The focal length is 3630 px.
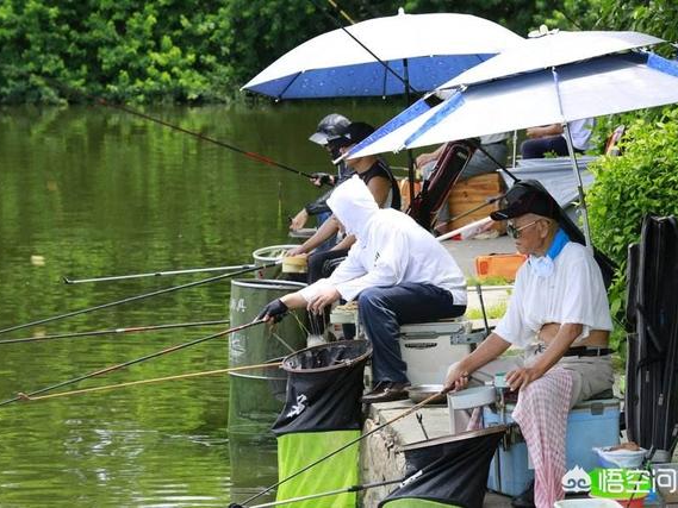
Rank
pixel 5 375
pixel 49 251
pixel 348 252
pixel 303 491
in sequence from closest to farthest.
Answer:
1. pixel 303 491
2. pixel 348 252
3. pixel 5 375
4. pixel 49 251

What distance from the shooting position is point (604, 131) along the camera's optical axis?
76.0 feet

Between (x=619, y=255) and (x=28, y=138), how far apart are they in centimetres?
4664

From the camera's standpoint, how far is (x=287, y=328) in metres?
19.0

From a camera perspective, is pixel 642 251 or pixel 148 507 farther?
pixel 148 507

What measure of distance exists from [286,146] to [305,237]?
109 feet

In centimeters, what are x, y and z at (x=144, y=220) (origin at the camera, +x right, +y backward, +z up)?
(-210, -3922, 36)

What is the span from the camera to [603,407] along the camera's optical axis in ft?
41.3

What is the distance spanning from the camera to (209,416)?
20655 mm

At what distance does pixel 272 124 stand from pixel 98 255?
34.5 m

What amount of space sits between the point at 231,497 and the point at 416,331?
1.63 metres

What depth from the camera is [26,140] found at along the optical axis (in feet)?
205

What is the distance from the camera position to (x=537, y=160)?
79.0 ft

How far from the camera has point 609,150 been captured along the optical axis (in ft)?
71.3

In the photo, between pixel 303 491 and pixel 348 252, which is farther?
pixel 348 252

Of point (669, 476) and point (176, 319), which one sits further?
point (176, 319)

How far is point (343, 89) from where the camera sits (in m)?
25.1

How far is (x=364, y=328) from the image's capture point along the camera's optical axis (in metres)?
16.2

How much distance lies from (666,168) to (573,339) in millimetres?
4994

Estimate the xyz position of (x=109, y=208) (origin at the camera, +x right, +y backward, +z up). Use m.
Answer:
(-2.65, -41.87, 0.52)

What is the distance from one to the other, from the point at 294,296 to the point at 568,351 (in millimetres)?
4296

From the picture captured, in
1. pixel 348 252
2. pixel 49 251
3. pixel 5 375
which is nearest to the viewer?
pixel 348 252

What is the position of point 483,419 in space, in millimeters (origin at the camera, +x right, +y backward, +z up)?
(518, -13063, -595)
